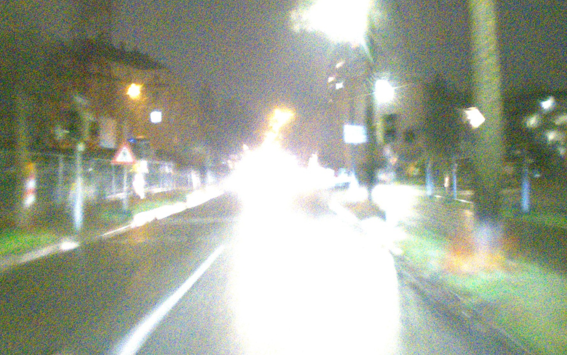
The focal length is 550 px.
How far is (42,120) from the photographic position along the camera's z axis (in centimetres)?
4218

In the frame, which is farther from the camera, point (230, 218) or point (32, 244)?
point (230, 218)

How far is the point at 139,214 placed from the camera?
18.6 metres

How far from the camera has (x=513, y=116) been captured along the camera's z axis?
7608mm

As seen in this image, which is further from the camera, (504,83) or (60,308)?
(504,83)

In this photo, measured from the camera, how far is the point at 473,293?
659 cm

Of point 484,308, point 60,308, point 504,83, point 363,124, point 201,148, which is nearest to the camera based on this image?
point 484,308

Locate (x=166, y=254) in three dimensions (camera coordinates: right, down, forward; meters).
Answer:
(-2.19, 1.36, 10.50)

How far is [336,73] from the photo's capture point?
81.5ft

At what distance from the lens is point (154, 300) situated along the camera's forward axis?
664cm

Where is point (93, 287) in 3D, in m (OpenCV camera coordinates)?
(-2.61, 1.44, 7.76)

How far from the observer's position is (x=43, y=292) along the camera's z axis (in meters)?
7.30

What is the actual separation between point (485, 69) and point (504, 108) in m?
0.60

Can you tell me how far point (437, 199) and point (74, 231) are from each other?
15.1 meters

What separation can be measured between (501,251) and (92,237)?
969 cm

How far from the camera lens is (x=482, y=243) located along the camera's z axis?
7.71 m

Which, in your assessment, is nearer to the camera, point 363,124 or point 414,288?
point 414,288

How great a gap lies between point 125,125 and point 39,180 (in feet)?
11.9

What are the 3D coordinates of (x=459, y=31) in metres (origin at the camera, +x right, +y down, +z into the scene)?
(2.54, -2.01, 7.90)

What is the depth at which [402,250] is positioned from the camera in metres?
10.2

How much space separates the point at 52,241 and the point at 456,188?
15844 millimetres

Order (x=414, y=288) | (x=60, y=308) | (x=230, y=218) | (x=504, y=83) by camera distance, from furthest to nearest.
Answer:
(x=230, y=218)
(x=504, y=83)
(x=414, y=288)
(x=60, y=308)

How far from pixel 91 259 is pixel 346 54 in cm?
1726
